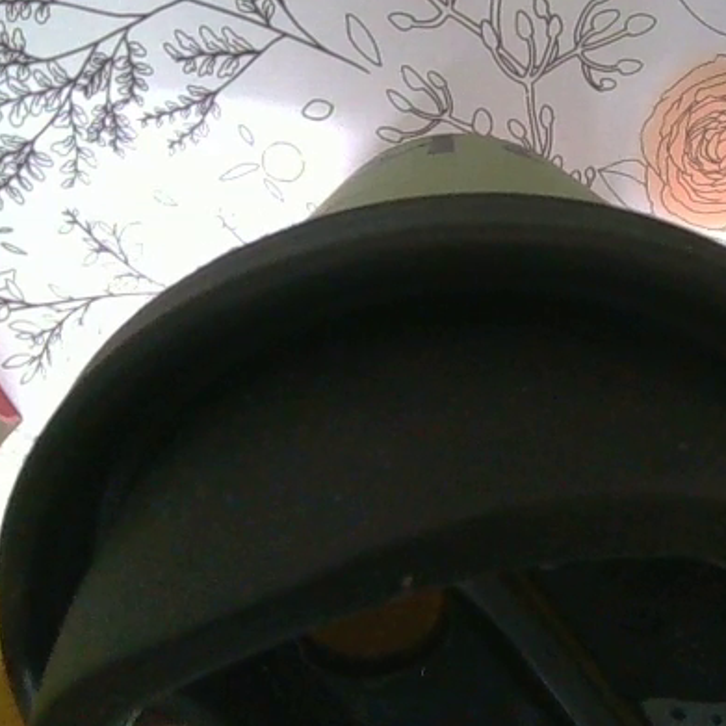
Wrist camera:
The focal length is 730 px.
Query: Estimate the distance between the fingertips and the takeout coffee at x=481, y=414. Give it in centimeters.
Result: 4.7 cm
